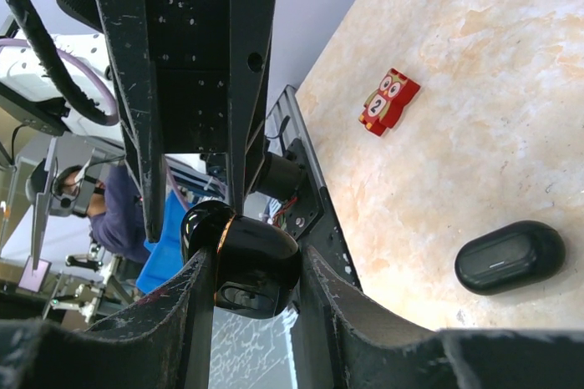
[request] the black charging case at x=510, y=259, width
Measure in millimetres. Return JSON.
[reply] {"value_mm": 37}
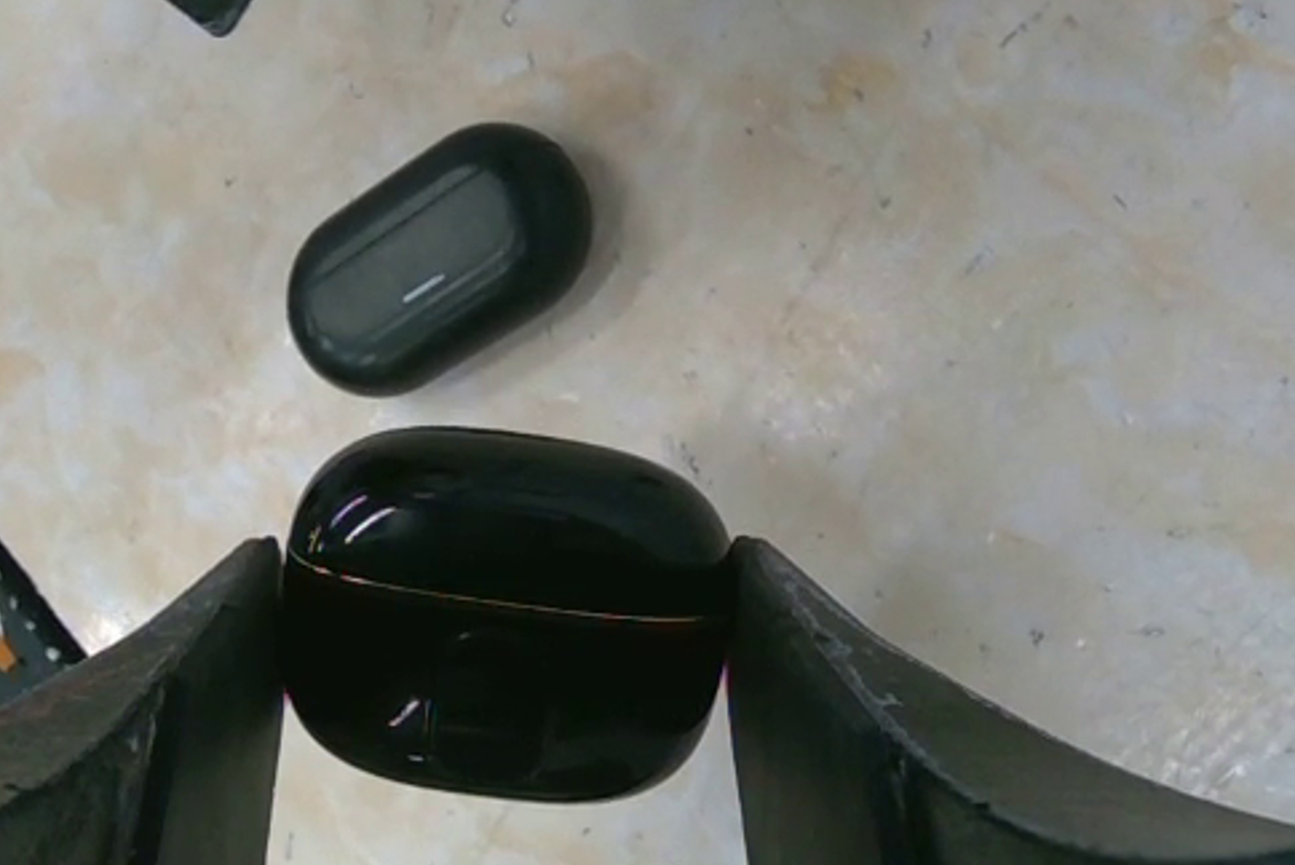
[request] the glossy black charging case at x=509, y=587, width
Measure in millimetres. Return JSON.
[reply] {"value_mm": 51}
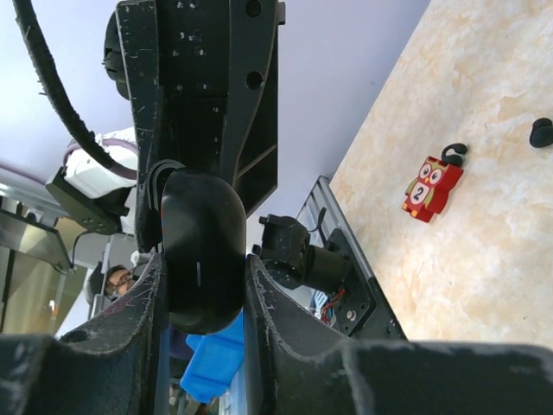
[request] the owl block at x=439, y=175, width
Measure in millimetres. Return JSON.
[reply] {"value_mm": 46}
